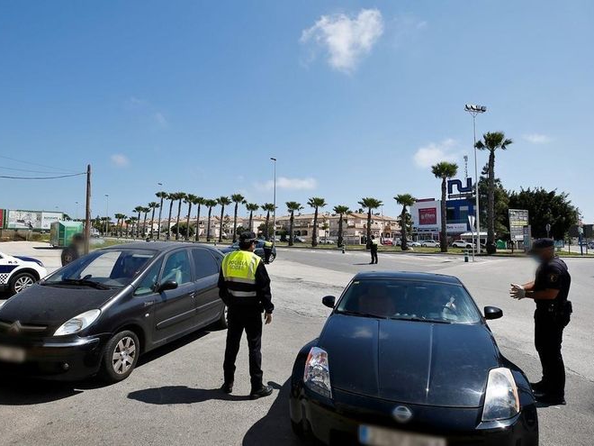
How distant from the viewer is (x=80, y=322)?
3849 millimetres

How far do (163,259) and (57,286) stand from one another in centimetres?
129

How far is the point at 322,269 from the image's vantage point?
19.1 m

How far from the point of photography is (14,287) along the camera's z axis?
28.7 feet

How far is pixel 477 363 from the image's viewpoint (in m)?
2.93

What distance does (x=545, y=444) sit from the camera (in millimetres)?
3169

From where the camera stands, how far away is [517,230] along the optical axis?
3695cm

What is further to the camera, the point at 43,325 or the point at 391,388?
the point at 43,325

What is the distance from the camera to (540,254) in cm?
437

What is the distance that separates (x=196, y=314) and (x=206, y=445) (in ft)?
8.95

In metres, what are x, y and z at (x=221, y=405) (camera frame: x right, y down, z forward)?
(-0.75, 1.81, 3.74)

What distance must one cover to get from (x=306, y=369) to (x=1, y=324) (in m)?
3.26

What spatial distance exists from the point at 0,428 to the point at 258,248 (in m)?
17.6

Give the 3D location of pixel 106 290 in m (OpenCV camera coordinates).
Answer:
(-2.25, 0.80, 4.38)

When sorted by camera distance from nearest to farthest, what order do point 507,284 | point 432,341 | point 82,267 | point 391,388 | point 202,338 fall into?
1. point 391,388
2. point 432,341
3. point 82,267
4. point 202,338
5. point 507,284

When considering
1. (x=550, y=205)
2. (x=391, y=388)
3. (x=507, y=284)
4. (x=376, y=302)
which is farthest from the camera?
(x=550, y=205)

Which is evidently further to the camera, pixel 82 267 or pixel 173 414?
pixel 82 267

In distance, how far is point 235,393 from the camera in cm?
403

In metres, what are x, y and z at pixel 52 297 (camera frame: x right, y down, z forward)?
(-2.78, 0.85, 4.21)

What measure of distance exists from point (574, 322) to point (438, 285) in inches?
236

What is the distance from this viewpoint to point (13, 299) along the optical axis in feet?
14.0

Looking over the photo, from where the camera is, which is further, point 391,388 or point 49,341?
point 49,341

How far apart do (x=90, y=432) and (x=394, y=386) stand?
100 inches
